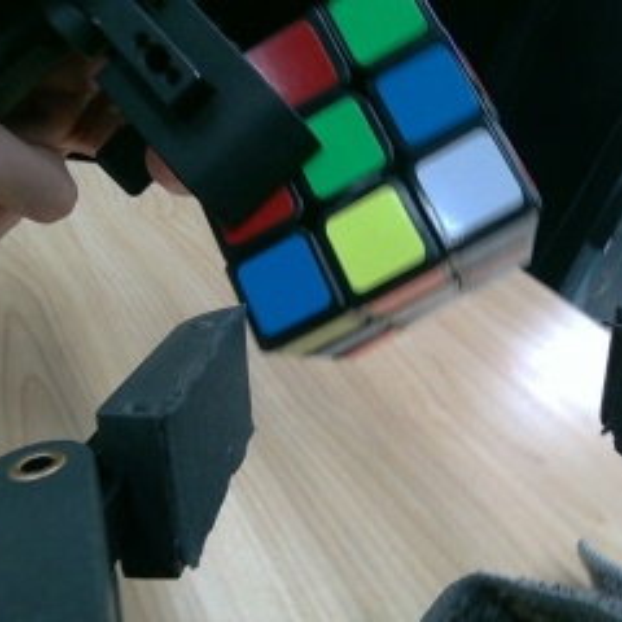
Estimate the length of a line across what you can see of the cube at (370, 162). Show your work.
Actual size ~ 5.4 cm
Edges: (220, 243), (485, 101)
Apparent size = sqrt((485 - 220)**2 + (243 - 101)**2) = 301 px
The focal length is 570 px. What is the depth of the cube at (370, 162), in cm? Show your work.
Depth = focal length * actual size / apparent size = 570 * 5.4 / 301 = 10.2 cm
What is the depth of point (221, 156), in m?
0.10
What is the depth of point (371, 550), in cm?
21.6
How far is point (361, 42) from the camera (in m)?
0.10
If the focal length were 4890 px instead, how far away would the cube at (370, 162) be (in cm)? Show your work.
Depth = focal length * actual size / apparent size = 4890 * 5.4 / 301 = 87.7 cm
